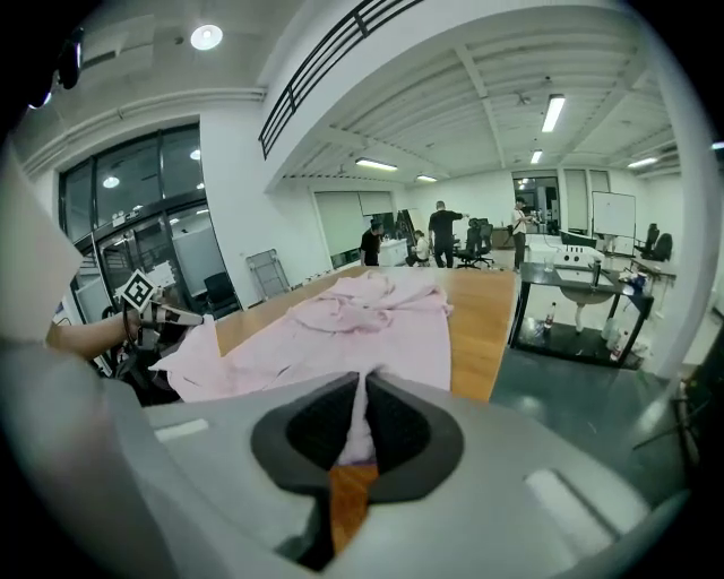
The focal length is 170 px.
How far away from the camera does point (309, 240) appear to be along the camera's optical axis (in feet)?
13.11

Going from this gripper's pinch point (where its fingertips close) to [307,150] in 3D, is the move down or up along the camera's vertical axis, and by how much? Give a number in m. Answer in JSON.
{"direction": "up", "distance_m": 2.124}

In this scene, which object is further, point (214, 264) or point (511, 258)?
point (511, 258)

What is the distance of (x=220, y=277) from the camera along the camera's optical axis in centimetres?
284.1

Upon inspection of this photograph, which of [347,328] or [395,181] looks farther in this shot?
[395,181]

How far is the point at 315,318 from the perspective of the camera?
512 mm

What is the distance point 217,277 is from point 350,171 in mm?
4044

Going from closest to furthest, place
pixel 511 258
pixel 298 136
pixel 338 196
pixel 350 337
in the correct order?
pixel 350 337 → pixel 298 136 → pixel 511 258 → pixel 338 196

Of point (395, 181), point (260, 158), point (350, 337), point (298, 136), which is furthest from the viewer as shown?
point (395, 181)

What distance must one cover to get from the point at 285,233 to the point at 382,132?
282.7 cm

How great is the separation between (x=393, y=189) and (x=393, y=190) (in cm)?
4.8

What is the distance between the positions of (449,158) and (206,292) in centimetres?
664.2

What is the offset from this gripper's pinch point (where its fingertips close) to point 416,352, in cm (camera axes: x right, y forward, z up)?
(10.6, 19.4, -6.3)

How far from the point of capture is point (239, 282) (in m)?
3.00

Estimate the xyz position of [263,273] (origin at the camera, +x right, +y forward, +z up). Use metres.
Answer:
(-2.098, 3.242, 0.355)

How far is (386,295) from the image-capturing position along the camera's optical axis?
0.54 m

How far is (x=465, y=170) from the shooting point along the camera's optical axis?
445.7 cm

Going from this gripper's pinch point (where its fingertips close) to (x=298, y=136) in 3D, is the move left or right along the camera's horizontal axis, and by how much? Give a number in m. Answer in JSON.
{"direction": "left", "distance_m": 0.868}

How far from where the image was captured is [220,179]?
240.6cm

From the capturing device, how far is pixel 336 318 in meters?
0.48

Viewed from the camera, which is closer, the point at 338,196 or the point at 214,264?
the point at 214,264

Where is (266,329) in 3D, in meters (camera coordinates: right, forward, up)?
(-0.321, 0.511, -0.131)

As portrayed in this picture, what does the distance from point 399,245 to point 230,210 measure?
4.36 meters

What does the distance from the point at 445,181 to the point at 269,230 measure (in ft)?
19.02

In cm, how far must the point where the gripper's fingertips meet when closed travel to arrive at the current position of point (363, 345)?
20.2

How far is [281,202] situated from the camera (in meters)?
3.39

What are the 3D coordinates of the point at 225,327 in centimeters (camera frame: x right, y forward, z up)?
(-60.8, 62.1, -16.5)
